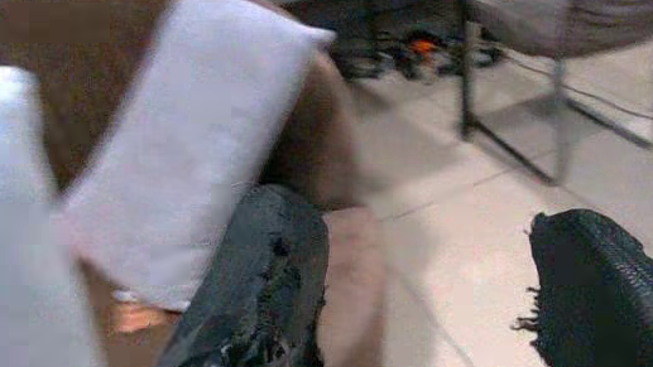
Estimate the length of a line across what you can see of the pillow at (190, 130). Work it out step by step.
Physical span ≈ 38.4 cm
Edge pixels: (111, 279), (257, 6)
Span in pixels = sqrt((257 - 111)^2 + (279 - 6)^2) = 310 px
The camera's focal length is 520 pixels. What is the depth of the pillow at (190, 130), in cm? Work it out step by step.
Distance = focal length * physical span / span in pixels = 520 * 38.4 / 310 = 64.4 cm
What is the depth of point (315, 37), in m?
0.65
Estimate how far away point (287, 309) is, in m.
0.07
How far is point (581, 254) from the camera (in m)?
0.08
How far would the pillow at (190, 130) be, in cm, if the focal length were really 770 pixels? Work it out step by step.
Distance = focal length * physical span / span in pixels = 770 * 38.4 / 310 = 95.4 cm
